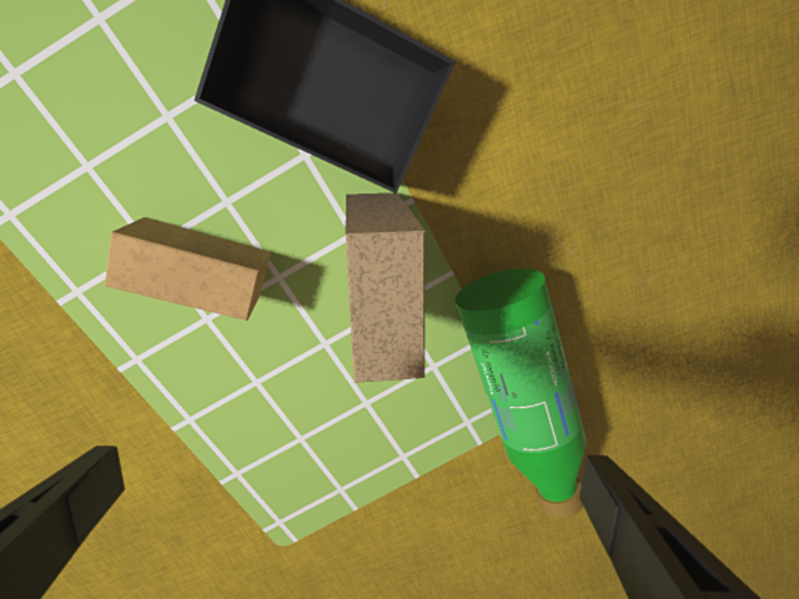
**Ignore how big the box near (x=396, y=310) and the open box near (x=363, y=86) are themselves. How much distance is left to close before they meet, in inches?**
0.2

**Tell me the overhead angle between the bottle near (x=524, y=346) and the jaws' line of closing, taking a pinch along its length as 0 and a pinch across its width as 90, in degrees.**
70

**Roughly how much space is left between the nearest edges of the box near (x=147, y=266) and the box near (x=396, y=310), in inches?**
1.8

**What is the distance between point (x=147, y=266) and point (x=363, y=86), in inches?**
5.6

